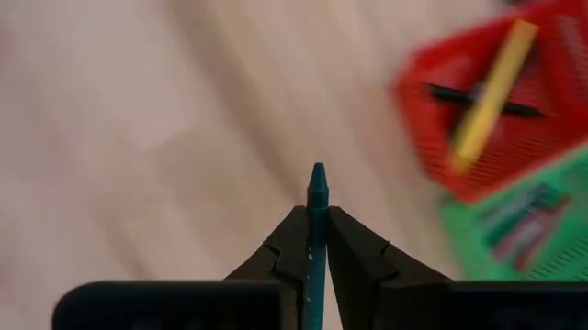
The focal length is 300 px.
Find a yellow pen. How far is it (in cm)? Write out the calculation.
Position in the image: (474, 129)
Endpoints: (481, 91), (504, 102)
Apparent size = √((504 − 481)² + (102 − 91)²) = 25 px
Real size ≈ 2.2 cm
Distance from the camera = focal length × real size / apparent size = 300 × 2.2 / 25 = 26.4 cm
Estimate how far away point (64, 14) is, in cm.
21.6
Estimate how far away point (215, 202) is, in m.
0.237
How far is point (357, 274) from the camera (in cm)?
7.2
